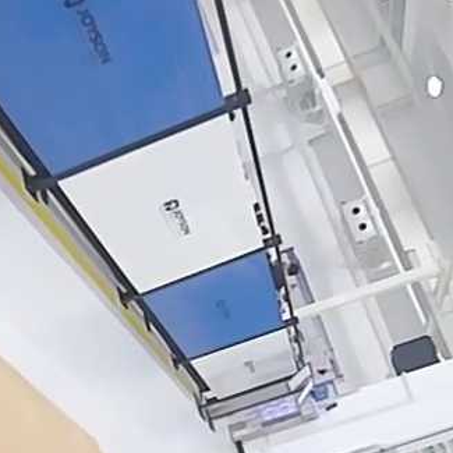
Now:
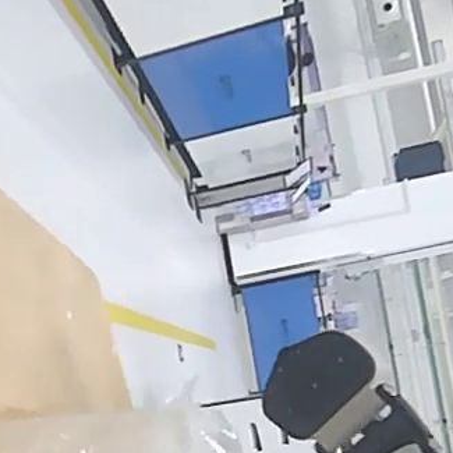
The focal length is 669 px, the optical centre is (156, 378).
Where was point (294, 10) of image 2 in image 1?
[273, 241]
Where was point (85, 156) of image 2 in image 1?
[102, 379]
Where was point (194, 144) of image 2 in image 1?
[200, 361]
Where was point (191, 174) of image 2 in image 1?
[200, 389]
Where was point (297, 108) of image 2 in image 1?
[289, 320]
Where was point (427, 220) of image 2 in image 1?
[433, 407]
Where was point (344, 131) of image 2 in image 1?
[342, 336]
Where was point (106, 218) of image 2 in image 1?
[125, 432]
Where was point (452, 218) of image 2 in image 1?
out of view
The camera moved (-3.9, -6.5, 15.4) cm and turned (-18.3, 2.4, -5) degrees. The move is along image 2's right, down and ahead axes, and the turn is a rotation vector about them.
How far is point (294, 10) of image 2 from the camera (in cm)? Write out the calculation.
Match in image 1: (273, 241)
Lens distortion: too large to triangulate
Depth by eye ≈ 350.9 cm
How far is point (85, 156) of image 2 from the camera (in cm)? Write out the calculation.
Match in image 1: (102, 379)
Lens distortion: small
Corrected for the turn = (102, 379) rotated by (18.3, -2.4, 5) degrees = (80, 151)
Disparity in x = 80 - 85 = -5 px, too small to triangulate
Depth by eye ≈ 293.8 cm
